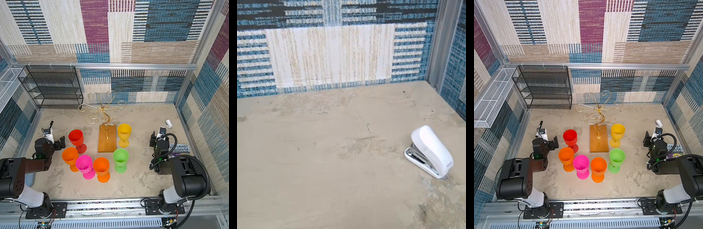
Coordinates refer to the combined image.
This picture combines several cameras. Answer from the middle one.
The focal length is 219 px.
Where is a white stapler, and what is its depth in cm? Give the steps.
Location: (429, 151)
Edges: (420, 168), (439, 139)
Apparent span = √((439 − 420)² + (168 − 139)²) = 35 px
True span ≈ 4.4 cm
Distance = focal length × true span ÷ apparent span = 219 × 4.4 ÷ 35 = 27.5 cm
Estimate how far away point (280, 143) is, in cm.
32.1
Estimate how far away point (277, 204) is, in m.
0.24
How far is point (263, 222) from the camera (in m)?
0.23
